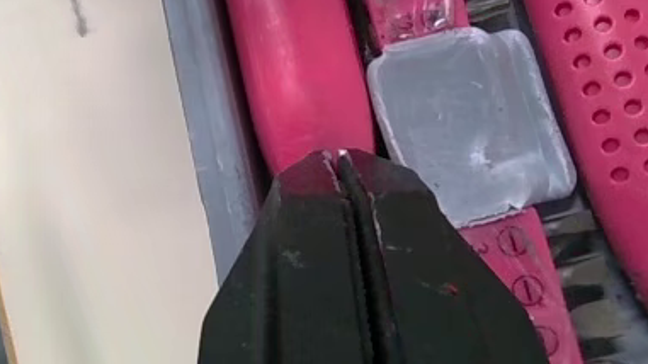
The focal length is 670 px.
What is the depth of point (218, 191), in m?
0.114
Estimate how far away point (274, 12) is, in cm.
11.3
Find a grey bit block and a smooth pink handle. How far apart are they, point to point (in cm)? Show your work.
Grey bit block: at (468, 125), depth ≈ 10.8 cm
Smooth pink handle: at (274, 0), depth ≈ 11.4 cm
Offset across the image ≈ 3.8 cm
Depth offset = 11.4 - 10.8 = 0.6 cm
Straight-line distance = √(offset across the image² + depth offset²) = √(3.8² + 0.6²) = 3.8 cm
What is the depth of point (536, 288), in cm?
10.2
